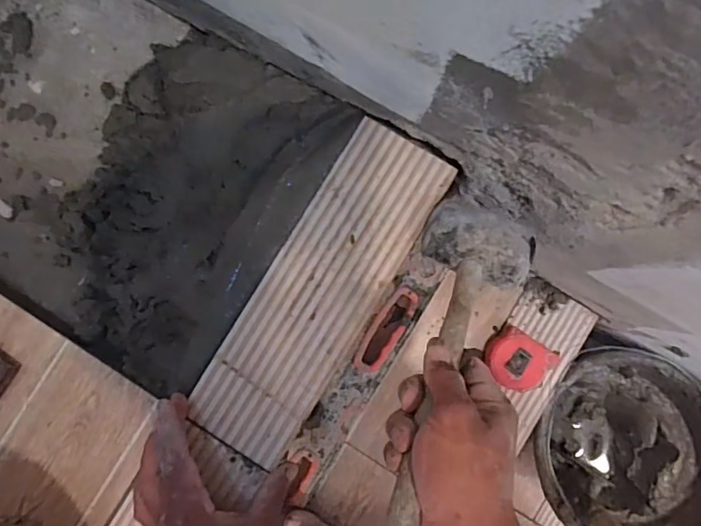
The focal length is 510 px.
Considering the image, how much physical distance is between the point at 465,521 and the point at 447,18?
0.263 metres

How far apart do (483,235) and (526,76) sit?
0.616 feet

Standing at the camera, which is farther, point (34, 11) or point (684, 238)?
point (34, 11)

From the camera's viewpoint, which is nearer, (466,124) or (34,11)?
(466,124)

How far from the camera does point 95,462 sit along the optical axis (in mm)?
458

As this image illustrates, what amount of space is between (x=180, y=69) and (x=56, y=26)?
0.162m

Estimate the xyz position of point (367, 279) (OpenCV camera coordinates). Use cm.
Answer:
(1.5, 1.5, 46.0)

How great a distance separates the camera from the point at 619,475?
0.786 metres

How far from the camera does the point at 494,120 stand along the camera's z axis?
0.318m

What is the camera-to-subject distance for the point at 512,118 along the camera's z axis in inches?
12.01

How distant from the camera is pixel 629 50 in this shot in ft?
0.648

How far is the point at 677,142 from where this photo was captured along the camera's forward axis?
23.3 centimetres

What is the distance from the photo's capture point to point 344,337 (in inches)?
18.02

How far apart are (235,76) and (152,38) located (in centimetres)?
11.6

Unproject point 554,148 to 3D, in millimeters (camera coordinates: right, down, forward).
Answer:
(126, -71, 312)

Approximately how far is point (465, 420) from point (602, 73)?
0.644 ft

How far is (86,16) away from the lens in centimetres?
53.0

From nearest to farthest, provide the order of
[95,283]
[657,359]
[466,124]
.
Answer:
1. [466,124]
2. [95,283]
3. [657,359]

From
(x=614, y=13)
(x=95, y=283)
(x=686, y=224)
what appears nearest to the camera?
(x=614, y=13)

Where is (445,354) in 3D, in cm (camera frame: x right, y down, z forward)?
(6.7, 6.5, 35.8)

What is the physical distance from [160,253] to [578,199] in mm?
365

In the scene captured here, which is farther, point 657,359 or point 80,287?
point 657,359

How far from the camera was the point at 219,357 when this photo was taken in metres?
0.461
